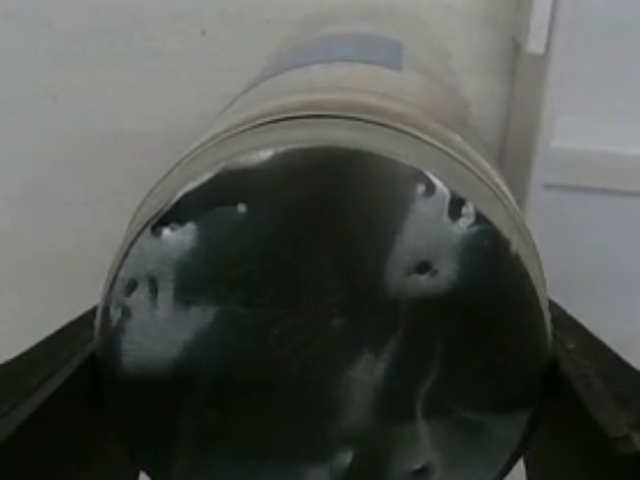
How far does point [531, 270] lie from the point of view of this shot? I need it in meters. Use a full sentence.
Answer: Point [531, 270] lies at roughly 0.110 m from the camera.
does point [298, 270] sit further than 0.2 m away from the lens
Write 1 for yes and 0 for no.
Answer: 0
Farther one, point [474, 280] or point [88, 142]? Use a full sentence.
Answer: Comparing point [474, 280] with point [88, 142], the object at greater depth is point [88, 142].
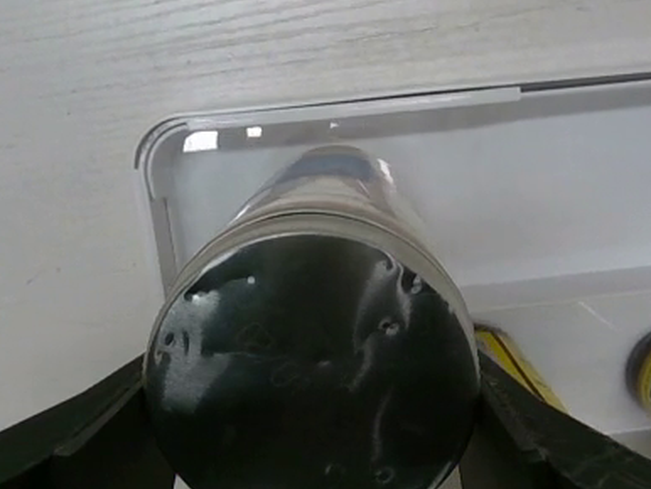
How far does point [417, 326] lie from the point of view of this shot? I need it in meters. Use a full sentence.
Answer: Point [417, 326] lies at roughly 0.108 m from the camera.
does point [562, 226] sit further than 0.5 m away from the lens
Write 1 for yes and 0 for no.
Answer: 0
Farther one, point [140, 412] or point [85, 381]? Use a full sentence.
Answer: Comparing point [140, 412] with point [85, 381], the object at greater depth is point [85, 381].
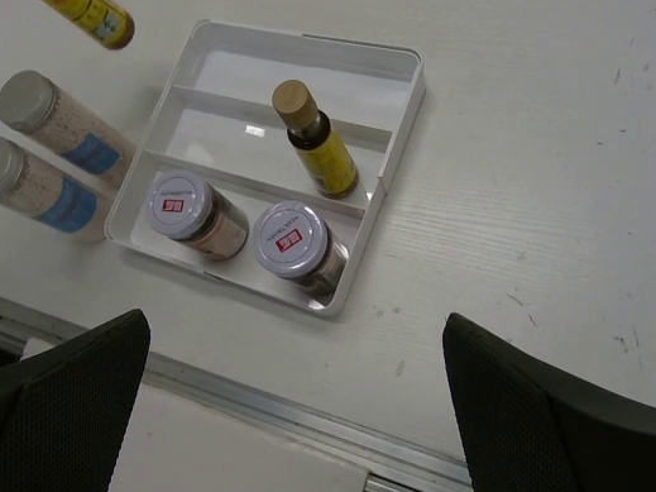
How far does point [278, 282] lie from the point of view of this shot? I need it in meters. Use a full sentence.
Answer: Point [278, 282] lies at roughly 0.488 m from the camera.
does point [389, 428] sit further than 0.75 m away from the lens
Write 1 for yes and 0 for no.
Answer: 0
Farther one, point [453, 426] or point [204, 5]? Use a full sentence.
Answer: Comparing point [453, 426] with point [204, 5], the object at greater depth is point [204, 5].
